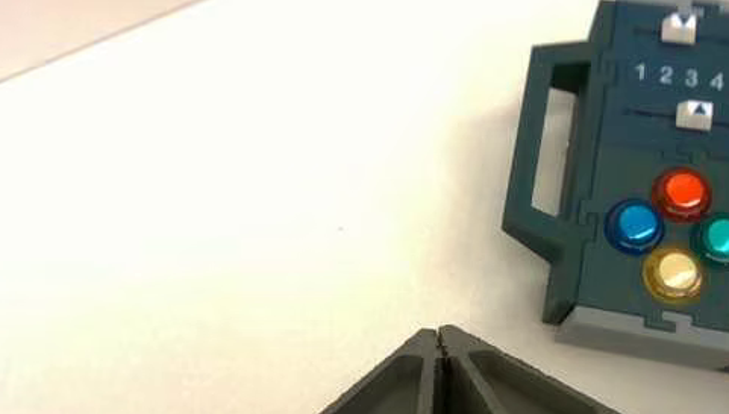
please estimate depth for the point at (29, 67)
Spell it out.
fifty-six centimetres

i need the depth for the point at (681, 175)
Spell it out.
thirty-six centimetres

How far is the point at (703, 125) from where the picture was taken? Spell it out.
thirty-seven centimetres

